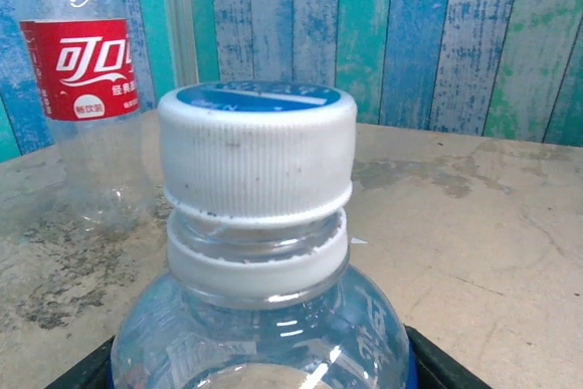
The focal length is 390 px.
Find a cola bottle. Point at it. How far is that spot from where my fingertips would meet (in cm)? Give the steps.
Where the fingertips would meet: at (265, 348), depth ~ 9.5 cm
Cola bottle: at (70, 11), depth ~ 25.1 cm
Forward = object depth - fingertip depth = 25.1 - 9.5 = 15.6 cm
Right of the fingertips ~ -12.5 cm
Down from the fingertips ~ -16.3 cm
Total distance = sqrt(forward**2 + right**2 + down**2) = sqrt(15.6**2 + (-12.5)**2 + (-16.3)**2) = 25.8 cm
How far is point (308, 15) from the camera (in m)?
0.654
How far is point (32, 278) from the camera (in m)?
0.290
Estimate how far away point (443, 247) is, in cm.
31.2
